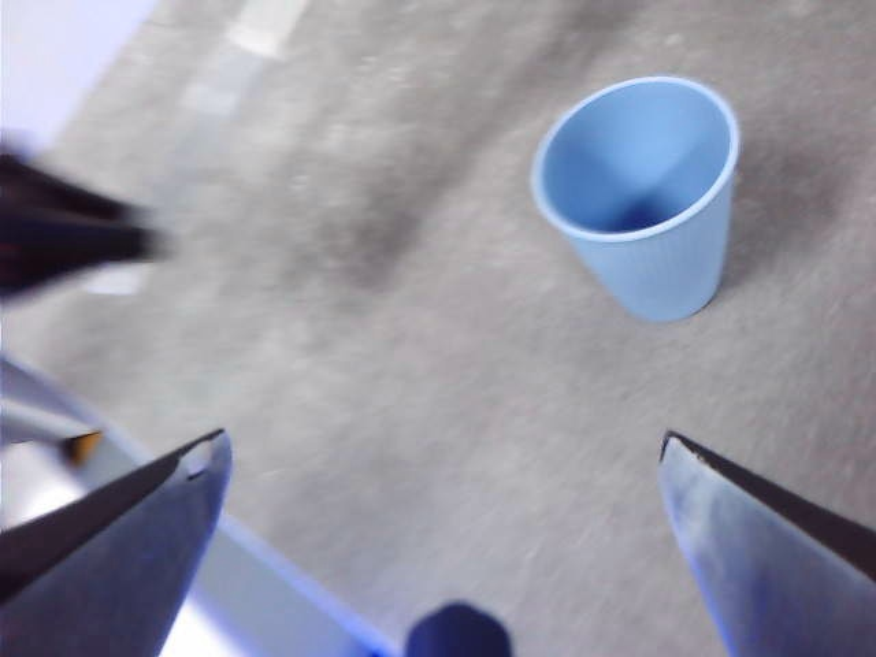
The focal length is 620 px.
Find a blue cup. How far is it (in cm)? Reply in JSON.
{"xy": [634, 170], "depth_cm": 31.1}
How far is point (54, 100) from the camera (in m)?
0.762
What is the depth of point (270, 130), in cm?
57.0
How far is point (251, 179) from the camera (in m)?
0.551
